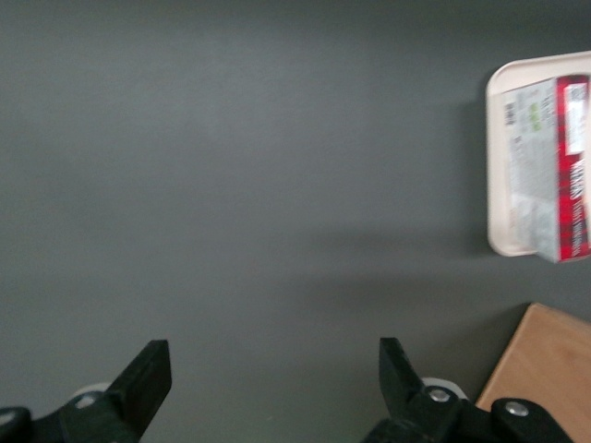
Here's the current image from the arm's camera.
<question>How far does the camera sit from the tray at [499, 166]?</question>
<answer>approximately 50.1 cm</answer>
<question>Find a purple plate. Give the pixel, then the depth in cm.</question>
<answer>not in view</answer>
